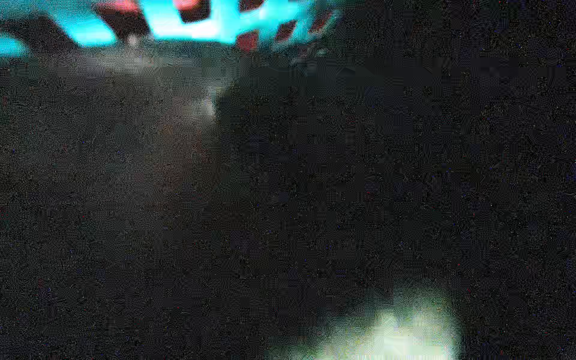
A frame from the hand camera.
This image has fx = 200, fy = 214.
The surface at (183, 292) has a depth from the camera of 22 millimetres.
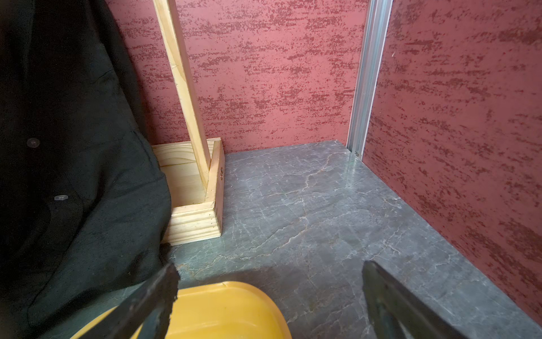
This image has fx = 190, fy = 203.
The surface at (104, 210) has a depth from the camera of 236 millimetres.
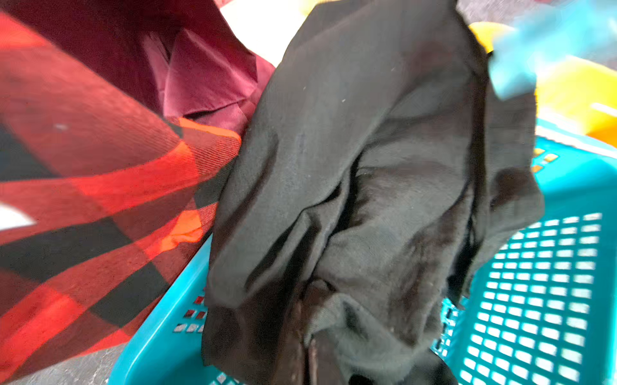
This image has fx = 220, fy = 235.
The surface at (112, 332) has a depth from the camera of 150 millimetres.
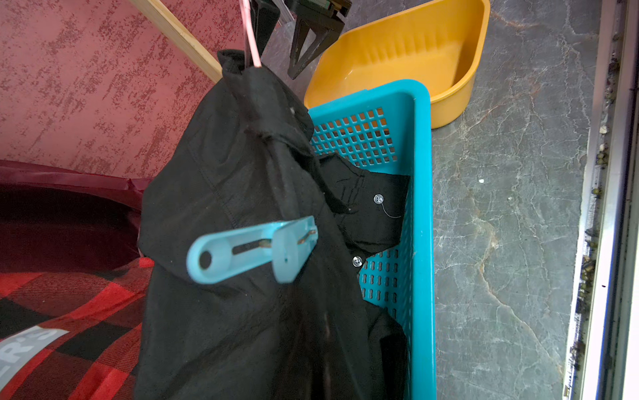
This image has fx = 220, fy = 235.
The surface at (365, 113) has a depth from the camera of 259 millimetres.
